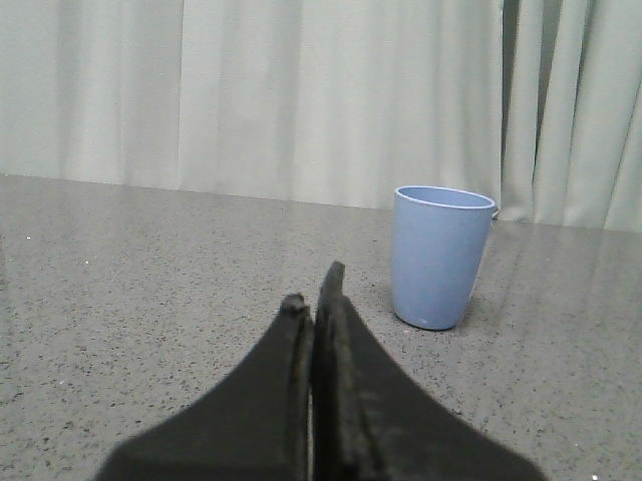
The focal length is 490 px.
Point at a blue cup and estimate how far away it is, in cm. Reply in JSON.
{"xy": [442, 224], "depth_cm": 36.3}
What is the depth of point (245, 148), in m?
0.779
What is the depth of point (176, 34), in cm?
73.1
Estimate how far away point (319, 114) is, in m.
0.773
